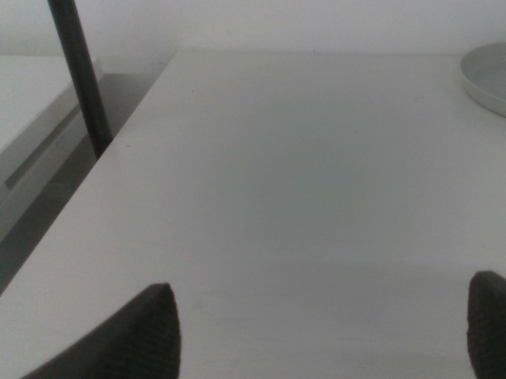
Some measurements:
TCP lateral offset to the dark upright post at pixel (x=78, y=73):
left 7.6 inches
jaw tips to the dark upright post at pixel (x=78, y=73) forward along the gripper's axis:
11.9 inches
